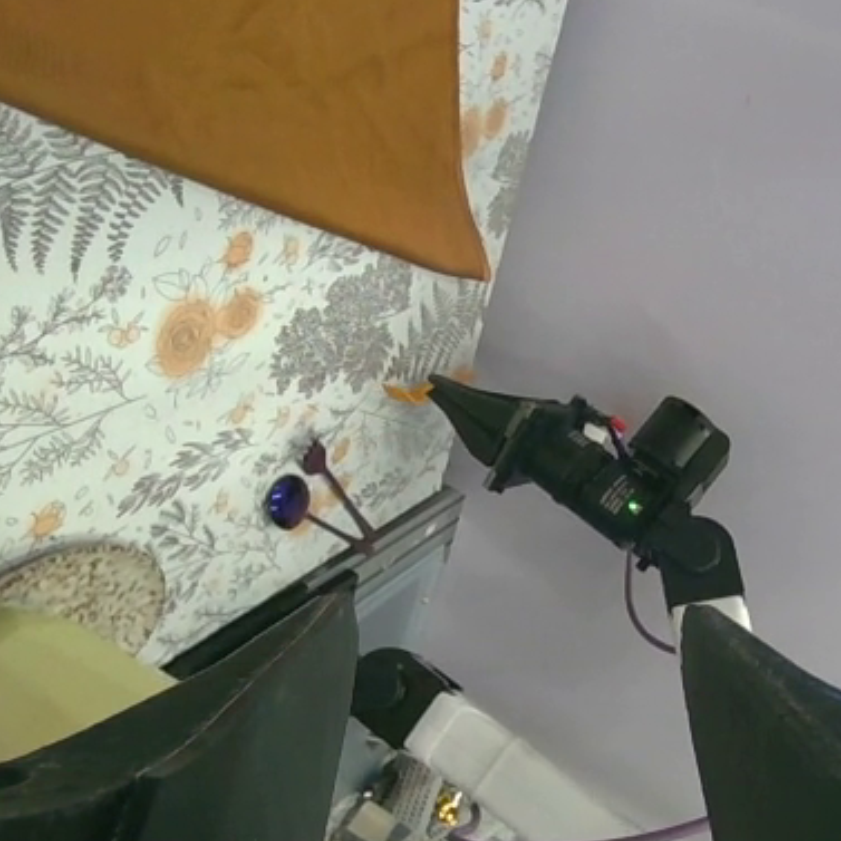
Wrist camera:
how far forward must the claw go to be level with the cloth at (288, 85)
Approx. 36.8cm
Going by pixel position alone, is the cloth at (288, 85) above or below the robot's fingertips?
Above
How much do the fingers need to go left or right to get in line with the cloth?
Left by 12.1cm
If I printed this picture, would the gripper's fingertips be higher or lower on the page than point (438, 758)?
Higher
